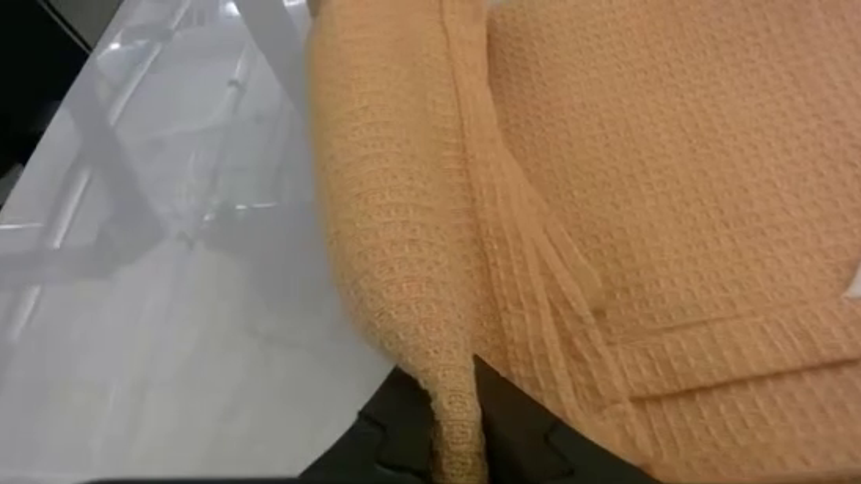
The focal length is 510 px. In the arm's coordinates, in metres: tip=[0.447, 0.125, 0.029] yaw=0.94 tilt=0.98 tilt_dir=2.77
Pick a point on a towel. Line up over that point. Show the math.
Towel: at (450, 370)
Spot straight below the gripper: (450, 371)
Error right in the image ≈ 0.005 m
Error up in the image ≈ -0.009 m
Image right, in the arm's axes = (cos(yaw), sin(yaw)) = (cos(0.94), sin(0.94)) = (0.590, 0.808)
Image up, in the arm's axes = (-sin(yaw), cos(yaw)) = (-0.808, 0.590)
Move = error right × image right + error up × image up = 0.005 × (0.590, 0.808) + (-0.009) × (-0.808, 0.590) = (0.010, -0.001) m
Goal = tip + move = (0.447, 0.125) + (0.010, -0.001) = (0.457, 0.124) m
Distance to move = √(0.010² + (-0.001)²) = 0.010 m
Lined up before moving (within 0.02 m)? 0.010 < 0.02, so yes
